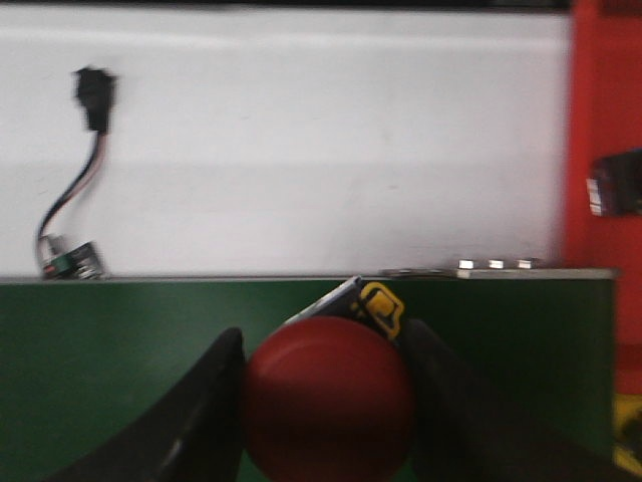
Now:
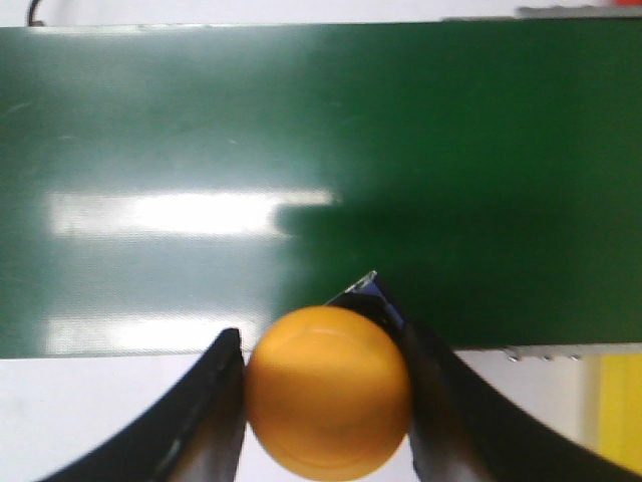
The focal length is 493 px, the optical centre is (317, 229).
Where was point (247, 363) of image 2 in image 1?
on the gripper
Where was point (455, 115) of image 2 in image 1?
hidden
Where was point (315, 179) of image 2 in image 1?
hidden
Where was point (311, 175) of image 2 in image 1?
hidden
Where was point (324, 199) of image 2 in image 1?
hidden
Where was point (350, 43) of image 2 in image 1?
[321, 298]
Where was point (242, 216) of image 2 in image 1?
hidden
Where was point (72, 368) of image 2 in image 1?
out of view
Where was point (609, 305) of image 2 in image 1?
out of view
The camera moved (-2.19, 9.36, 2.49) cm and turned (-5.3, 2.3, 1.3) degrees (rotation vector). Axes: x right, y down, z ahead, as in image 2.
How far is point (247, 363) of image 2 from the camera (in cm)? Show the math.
Match in image 1: it moves with the camera, so can't triangulate
Depth: about 10.5 cm
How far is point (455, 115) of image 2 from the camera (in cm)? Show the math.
Match in image 1: hidden, so can't triangulate
Depth: about 22.2 cm
